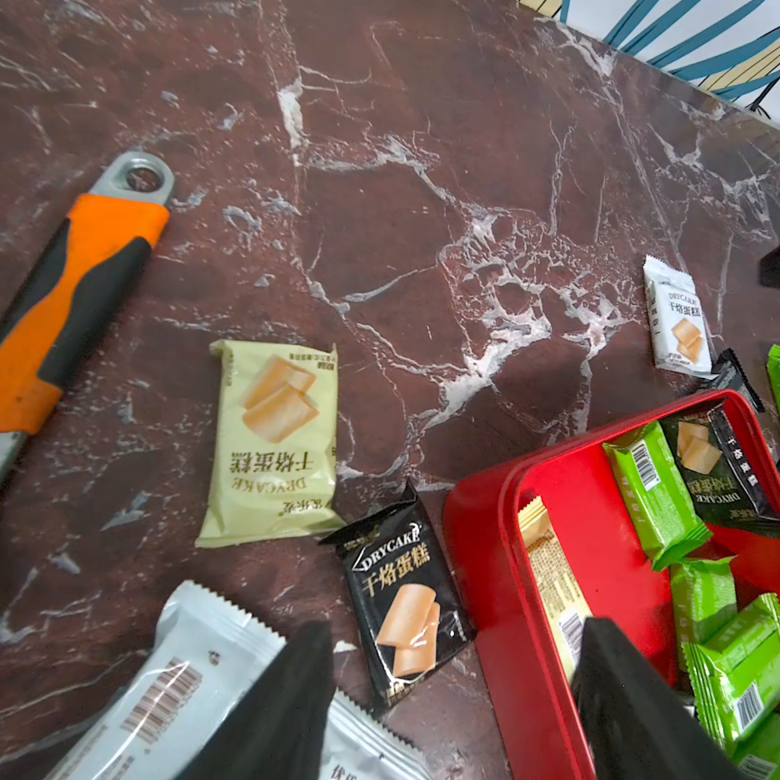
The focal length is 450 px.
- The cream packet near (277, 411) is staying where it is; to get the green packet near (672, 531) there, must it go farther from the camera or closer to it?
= closer
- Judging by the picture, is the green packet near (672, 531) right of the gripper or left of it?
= right
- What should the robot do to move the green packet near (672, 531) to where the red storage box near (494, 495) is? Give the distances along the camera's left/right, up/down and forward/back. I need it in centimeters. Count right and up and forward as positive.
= (-11.2, +3.9, -8.2)
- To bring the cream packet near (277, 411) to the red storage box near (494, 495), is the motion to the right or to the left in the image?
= right
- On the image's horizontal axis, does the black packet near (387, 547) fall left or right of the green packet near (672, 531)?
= left
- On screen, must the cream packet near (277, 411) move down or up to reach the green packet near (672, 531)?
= down
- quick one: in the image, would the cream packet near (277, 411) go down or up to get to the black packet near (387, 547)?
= down
